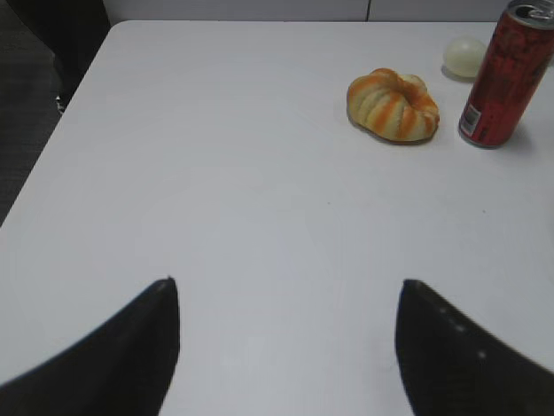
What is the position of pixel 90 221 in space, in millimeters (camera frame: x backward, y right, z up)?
(-422, -179, -13)

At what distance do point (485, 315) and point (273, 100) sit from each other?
332 mm

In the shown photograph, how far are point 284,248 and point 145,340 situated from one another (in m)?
0.309

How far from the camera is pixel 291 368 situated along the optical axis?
0.335m

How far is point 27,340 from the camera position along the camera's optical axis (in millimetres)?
349

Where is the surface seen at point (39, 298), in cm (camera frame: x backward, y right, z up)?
(-37.1, -19.9, -7.6)

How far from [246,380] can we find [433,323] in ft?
0.861

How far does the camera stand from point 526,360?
0.267 ft

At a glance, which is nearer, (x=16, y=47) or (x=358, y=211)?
(x=358, y=211)

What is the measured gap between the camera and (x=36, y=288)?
37.7cm

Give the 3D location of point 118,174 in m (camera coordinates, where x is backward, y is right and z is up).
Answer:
(-0.460, -0.167, 0.036)

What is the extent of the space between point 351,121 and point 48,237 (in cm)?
34.3

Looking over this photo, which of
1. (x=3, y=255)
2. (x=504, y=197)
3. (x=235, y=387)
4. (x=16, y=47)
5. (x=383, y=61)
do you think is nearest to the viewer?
(x=235, y=387)

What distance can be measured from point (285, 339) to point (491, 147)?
0.316 meters

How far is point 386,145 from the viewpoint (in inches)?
19.13

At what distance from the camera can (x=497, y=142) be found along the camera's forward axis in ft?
1.556

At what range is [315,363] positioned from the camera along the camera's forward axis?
0.337m

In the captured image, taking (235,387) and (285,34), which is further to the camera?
(285,34)

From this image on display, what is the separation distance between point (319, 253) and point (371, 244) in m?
0.050

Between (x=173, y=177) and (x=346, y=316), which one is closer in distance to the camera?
(x=346, y=316)

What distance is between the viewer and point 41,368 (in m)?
0.077

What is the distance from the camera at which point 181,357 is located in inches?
13.38

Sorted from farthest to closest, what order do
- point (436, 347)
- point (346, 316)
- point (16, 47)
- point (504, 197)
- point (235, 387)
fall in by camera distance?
point (16, 47)
point (504, 197)
point (346, 316)
point (235, 387)
point (436, 347)
